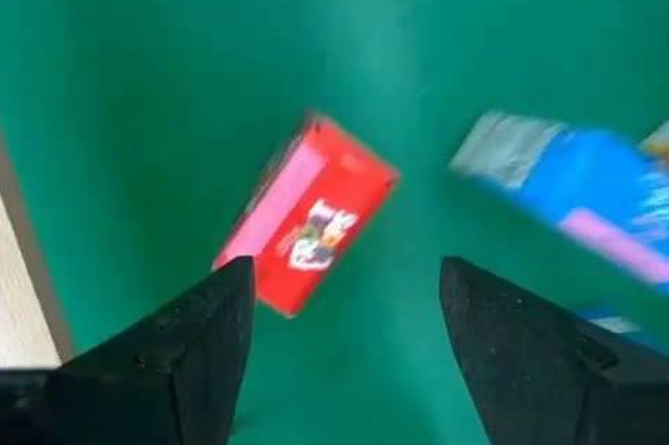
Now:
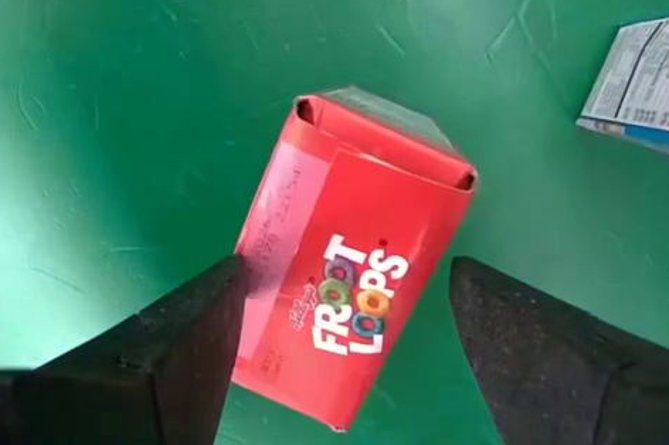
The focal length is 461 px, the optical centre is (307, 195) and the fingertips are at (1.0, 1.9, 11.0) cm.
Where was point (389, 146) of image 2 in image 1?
[358, 155]
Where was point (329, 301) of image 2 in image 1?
[306, 237]
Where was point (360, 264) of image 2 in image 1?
[329, 218]
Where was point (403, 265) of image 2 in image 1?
[353, 219]
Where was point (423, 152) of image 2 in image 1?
[373, 161]
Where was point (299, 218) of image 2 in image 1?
[299, 188]
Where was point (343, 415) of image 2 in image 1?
[294, 308]
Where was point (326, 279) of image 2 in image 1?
[307, 225]
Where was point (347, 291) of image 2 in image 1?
[318, 232]
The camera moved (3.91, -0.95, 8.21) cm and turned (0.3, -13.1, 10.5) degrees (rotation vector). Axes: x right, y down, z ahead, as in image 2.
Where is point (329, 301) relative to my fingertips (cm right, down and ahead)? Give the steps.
In image 1: (306, 237)
Lens distortion: small
Without the rotation = (306, 237) rotated by (-0.3, 13.1, -10.5) degrees = (421, 230)
Parallax in x = 421 − 329 = 92 px
Pixels from centre = 421 − 307 = 114 px
Depth = (focal length × move right − pixels from centre × move ahead) ÷ parallax = (461 × 3.91 − 114 × 8.21) ÷ 92 = (1802.51 − 935.94) ÷ 92 = 866.57 ÷ 92 = 9.4 cm
Right of the camera = (x − centre x) × depth ÷ focal length = (329 − 307) × 9.4 ÷ 461 = 0.4 cm
Down from the camera = (y − centre y) × depth ÷ focal length = (301 − 195) × 9.4 ÷ 461 = 2.2 cm
From the fingertips = (right, down, depth) − fingertips = (0.4, 2.2, 9.4) − (1.0, 1.9, 11.0) = (-0.6, 0.3, -1.6) cm
Is that point where the fingertips would close? yes
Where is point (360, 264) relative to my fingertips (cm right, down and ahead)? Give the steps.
In image 1: (329, 218)
Lens distortion: small
Without the rotation = (329, 218) rotated by (-0.3, 13.1, -10.5) degrees = (441, 207)
Parallax in x = 441 − 360 = 81 px
Pixels from centre = 441 − 307 = 134 px
Depth = (focal length × move right − pixels from centre × move ahead) ÷ parallax = (461 × 3.91 − 134 × 8.21) ÷ 81 = (1802.51 − 1100.14) ÷ 81 = 702.37 ÷ 81 = 8.7 cm
Right of the camera = (x − centre x) × depth ÷ focal length = (360 − 307) × 8.7 ÷ 461 = 1.0 cm
Down from the camera = (y − centre y) × depth ÷ focal length = (264 − 195) × 8.7 ÷ 461 = 1.3 cm
From the fingertips = (right, down, depth) − fingertips = (1.0, 1.3, 8.7) − (1.0, 1.9, 11.0) = (0.0, -0.6, -2.3) cm
Is that point where the fingertips would close? maybe
